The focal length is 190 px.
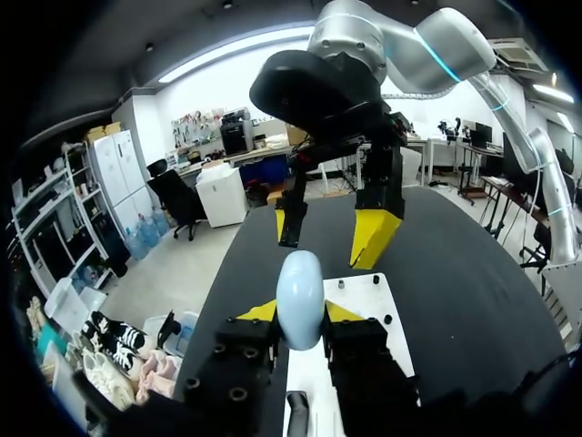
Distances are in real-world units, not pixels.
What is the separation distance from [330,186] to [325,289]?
265.2cm

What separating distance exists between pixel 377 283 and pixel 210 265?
5.701ft

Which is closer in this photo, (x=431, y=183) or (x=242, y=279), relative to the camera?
(x=242, y=279)

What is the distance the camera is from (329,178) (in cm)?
309.8

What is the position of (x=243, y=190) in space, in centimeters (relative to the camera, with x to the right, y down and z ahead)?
(-78.2, -49.4, 233.9)

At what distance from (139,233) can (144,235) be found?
8.4 centimetres

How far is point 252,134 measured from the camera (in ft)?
7.95

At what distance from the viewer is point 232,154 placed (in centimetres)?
239.0

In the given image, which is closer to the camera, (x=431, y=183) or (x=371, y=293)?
(x=371, y=293)

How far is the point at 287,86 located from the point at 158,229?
3.12 metres

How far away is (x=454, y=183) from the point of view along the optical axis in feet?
7.97

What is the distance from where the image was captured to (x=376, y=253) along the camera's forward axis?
10.8cm

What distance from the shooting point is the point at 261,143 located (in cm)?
245.3

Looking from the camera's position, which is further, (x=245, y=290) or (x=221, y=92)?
(x=221, y=92)

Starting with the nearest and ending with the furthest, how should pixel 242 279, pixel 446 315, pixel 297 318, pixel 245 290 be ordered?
pixel 297 318 → pixel 446 315 → pixel 245 290 → pixel 242 279

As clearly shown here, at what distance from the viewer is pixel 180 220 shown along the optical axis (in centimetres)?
221.5

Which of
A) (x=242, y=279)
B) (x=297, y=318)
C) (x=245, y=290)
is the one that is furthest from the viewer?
(x=242, y=279)

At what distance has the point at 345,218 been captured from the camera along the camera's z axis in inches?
19.84

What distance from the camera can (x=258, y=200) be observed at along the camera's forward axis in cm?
255.0

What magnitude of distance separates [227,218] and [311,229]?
1.96 metres

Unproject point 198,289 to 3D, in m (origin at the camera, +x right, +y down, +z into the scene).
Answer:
(-0.906, 0.512, 1.411)

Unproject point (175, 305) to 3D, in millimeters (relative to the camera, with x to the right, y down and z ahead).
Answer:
(-1080, 640, 1258)

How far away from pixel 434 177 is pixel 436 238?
3.25 m
